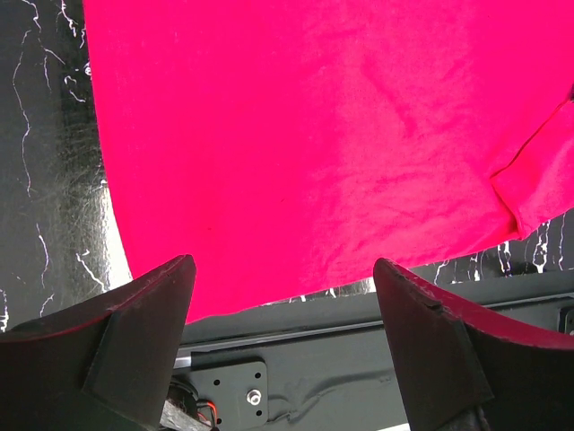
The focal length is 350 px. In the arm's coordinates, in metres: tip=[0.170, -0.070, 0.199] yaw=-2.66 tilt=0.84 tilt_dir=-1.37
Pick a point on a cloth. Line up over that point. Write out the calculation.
Cloth: pixel (291, 143)
Where the gripper would land: (226, 224)
Error right in the image ≈ 0.063 m
Error up in the image ≈ 0.079 m
Image right, in the arm's axes = (cos(yaw), sin(yaw)) = (cos(-2.66), sin(-2.66)) = (-0.886, -0.463)
Image up, in the arm's axes = (-sin(yaw), cos(yaw)) = (0.463, -0.886)
Move = error right * image right + error up * image up = 0.063 * (-0.886, -0.463) + 0.079 * (0.463, -0.886) = (-0.019, -0.099) m
New position = tip + move = (0.170, -0.070) + (-0.019, -0.099) = (0.151, -0.169) m
Length of the move = sqrt((-0.019)^2 + (-0.099)^2) = 0.101 m
Lined up to begin with (within 0.02 m)? 0.101 >= 0.02, so no
